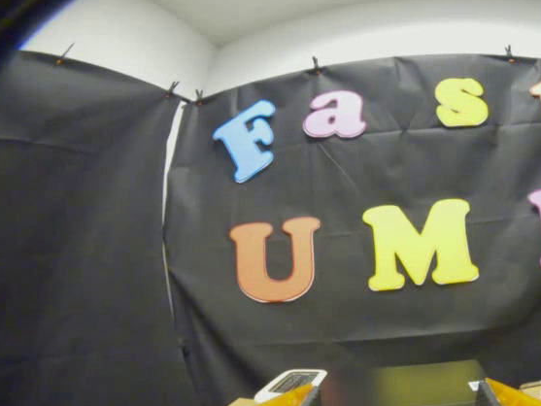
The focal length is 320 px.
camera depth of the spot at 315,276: 40.7in.
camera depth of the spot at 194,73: 73.1in.
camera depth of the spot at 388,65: 53.0in.
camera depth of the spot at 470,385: 14.0in.
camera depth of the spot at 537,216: 31.3in.
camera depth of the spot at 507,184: 35.6in.
